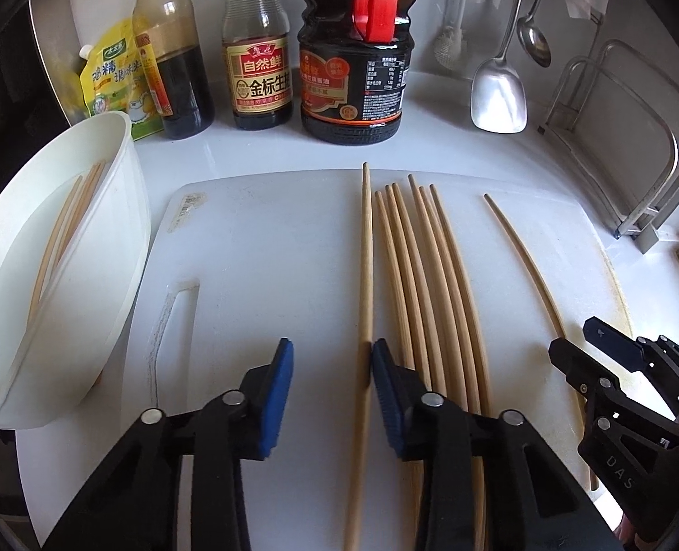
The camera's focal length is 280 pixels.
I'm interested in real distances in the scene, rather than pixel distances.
Question: What's the distance between the spot at pixel column 224, row 81 and the spot at pixel column 286, row 321?
Answer: 31.2 cm

Question: What's the distance between the spot at pixel column 163, row 233 and the spot at pixel column 322, row 417?
Answer: 15.6 cm

Question: What's the distance between the spot at pixel column 411, row 228 and the spot at pixel column 219, row 257?
Answer: 11.7 cm

Question: camera to the spot at pixel column 219, row 257 distance pls
Answer: 15.4 cm

Question: distance from camera to the spot at pixel column 224, row 81?
Answer: 25.7 cm

Question: Compute the depth of the spot at pixel column 411, row 228 in camera coordinates.
Answer: 16.2 cm

Question: How far is the spot at pixel column 492, row 119 from me, looking through this camera?
Answer: 25.2 cm

